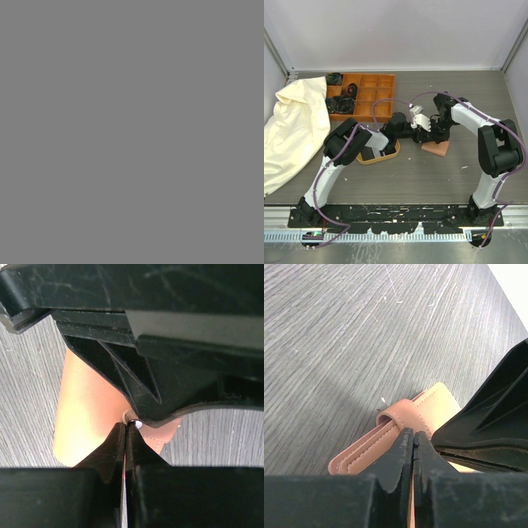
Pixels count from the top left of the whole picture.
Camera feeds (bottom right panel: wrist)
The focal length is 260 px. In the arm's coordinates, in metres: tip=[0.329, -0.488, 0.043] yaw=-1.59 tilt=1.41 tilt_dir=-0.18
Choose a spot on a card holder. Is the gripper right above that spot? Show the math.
Card holder: at (363, 451)
Spot straight below the gripper: (411, 434)
Gap right in the picture ≈ -0.025 m
Gap up in the picture ≈ -0.012 m
Picture right, in the arm's axes = (cos(yaw), sin(yaw)) = (cos(-1.59), sin(-1.59)) = (-0.019, -1.000)
Picture up, in the arm's axes = (-sin(yaw), cos(yaw)) = (1.000, -0.019)
Move = gap right × picture right + gap up × picture up = -0.025 × (-0.019, -1.000) + (-0.012) × (1.000, -0.019) = (-0.012, 0.025) m
New position = tip + move = (0.329, -0.488) + (-0.012, 0.025) = (0.317, -0.463) m
Length of the move = √((-0.012)² + 0.025²) = 0.028 m
Lined up (within 0.02 m)? 0.028 ≥ 0.02, so no
